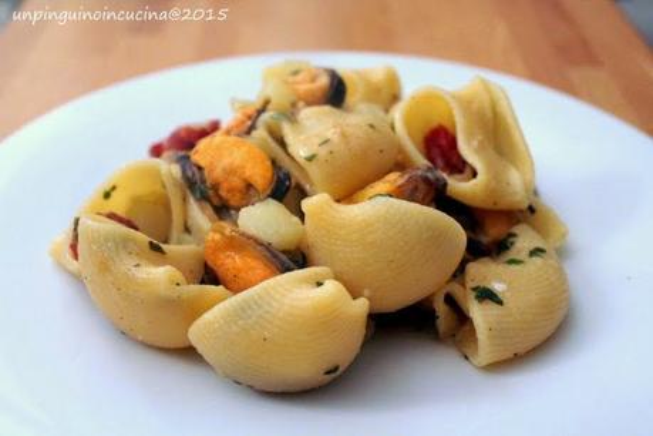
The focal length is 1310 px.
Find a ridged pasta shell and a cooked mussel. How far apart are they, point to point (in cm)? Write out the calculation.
Ridged pasta shell: pixel (283, 332), depth ≈ 30.7 cm
Cooked mussel: pixel (404, 187), depth ≈ 33.9 cm
Offset across the image ≈ 4.6 cm
Depth offset = 33.9 - 30.7 = 3.2 cm
Distance = √(offset across the image² + depth offset²) = √(4.6² + 3.2²) = 5.6 cm
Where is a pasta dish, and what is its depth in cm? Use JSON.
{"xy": [327, 228], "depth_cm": 32.6}
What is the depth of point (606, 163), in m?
0.392
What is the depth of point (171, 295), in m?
0.317
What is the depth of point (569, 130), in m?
0.409
